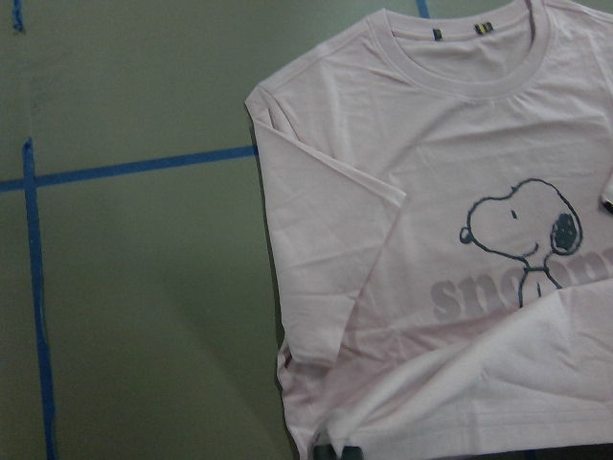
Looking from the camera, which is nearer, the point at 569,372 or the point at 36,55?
the point at 569,372

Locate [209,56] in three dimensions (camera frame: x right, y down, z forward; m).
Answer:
(-0.093, -0.169, 0.426)

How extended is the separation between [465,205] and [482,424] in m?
0.191

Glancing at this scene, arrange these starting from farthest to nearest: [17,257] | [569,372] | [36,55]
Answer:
[36,55] > [17,257] > [569,372]

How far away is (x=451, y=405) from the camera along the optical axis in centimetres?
30.7

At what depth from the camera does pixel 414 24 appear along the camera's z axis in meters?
0.448

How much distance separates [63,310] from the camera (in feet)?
1.236

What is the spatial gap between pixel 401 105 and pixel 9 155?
363 mm

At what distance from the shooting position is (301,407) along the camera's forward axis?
1.234ft

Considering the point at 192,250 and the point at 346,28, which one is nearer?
the point at 192,250

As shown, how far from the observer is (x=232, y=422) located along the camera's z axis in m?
0.373

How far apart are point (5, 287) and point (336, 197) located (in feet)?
0.971

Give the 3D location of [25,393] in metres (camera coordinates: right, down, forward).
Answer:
(-0.231, 0.132, 0.363)

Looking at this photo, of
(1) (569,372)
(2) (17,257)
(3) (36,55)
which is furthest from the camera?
(3) (36,55)

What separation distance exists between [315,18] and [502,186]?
0.245 metres

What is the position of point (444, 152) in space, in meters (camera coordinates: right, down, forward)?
(0.131, -0.076, 0.424)

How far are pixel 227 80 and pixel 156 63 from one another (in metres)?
0.068

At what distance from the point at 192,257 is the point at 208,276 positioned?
22 mm

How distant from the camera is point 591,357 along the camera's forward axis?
1.182 feet

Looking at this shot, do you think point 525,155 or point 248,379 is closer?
point 248,379

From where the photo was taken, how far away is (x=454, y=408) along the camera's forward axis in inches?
12.14

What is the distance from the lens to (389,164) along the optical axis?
421 mm

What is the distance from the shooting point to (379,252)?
1.324 ft
